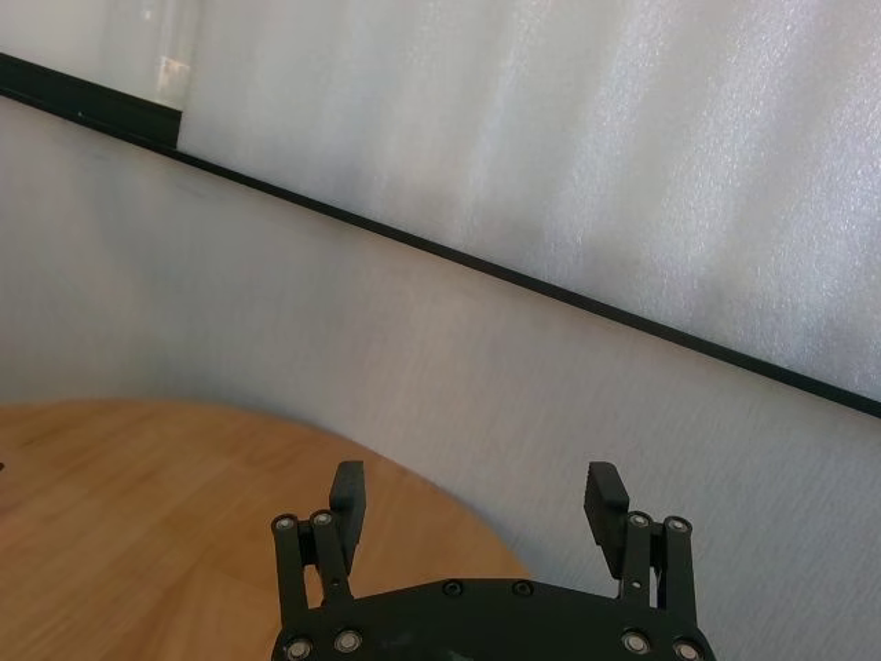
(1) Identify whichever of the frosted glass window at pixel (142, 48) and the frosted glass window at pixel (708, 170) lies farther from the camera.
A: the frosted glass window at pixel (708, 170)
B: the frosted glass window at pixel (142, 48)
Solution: B
